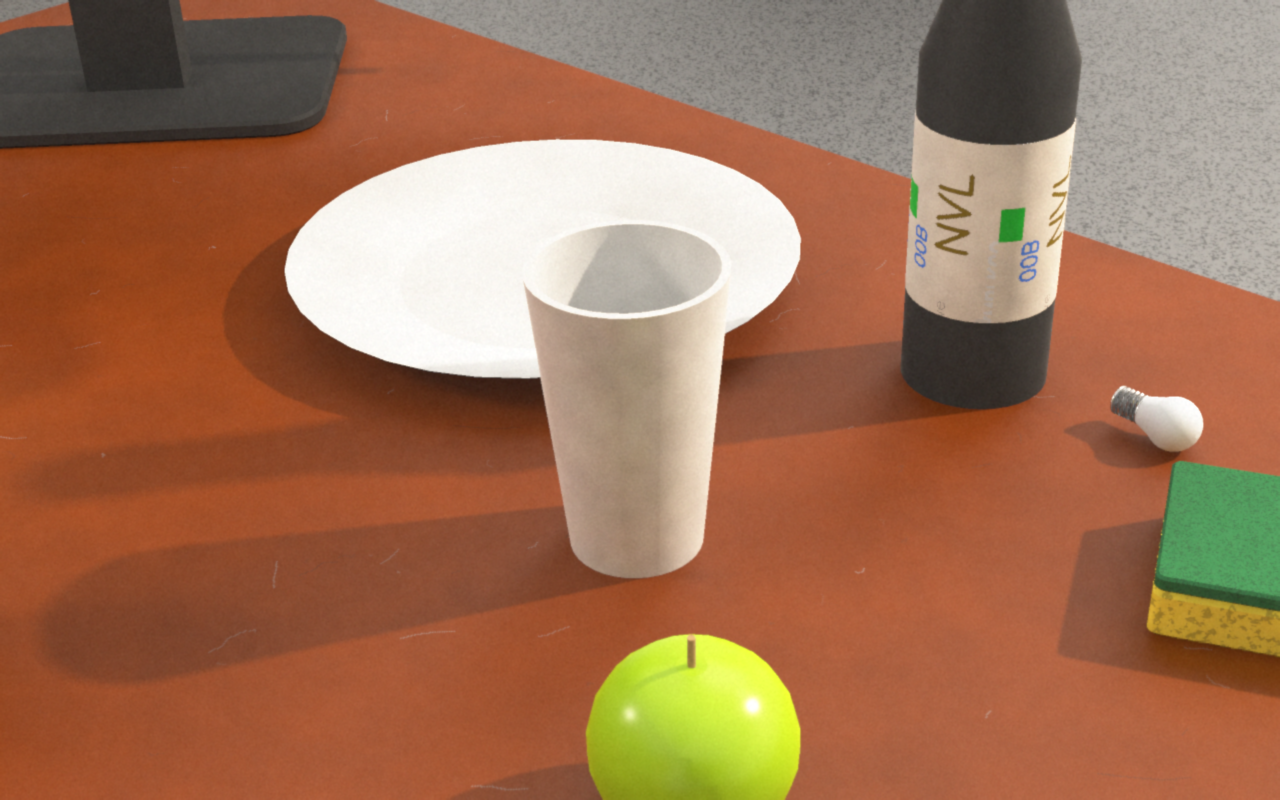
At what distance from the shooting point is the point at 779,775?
0.481m

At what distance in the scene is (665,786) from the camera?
18.55 inches

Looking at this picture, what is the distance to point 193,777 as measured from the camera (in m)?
0.534

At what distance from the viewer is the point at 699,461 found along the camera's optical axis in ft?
1.946

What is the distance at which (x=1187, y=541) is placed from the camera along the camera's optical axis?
1.896ft

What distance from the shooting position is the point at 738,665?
48.7 cm

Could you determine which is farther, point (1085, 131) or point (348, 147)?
point (1085, 131)

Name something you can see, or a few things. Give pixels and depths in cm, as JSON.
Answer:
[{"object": "bulb", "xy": [1160, 418], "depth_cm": 65.7}, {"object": "plate", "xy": [474, 231], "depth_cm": 83.6}]

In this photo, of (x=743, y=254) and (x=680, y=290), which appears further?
(x=743, y=254)

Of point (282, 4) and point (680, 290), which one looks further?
point (282, 4)

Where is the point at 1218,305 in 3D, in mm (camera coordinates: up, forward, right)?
(42, 762, 254)

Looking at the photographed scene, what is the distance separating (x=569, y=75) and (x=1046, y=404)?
0.422 m

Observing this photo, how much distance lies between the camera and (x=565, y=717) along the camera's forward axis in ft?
1.809

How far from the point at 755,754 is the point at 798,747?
2.2cm

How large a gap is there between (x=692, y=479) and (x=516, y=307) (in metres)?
0.203

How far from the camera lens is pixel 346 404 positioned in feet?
2.342

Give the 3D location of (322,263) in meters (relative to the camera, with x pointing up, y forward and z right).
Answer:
(0.062, 0.787, -0.144)

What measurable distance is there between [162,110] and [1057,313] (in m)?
0.506
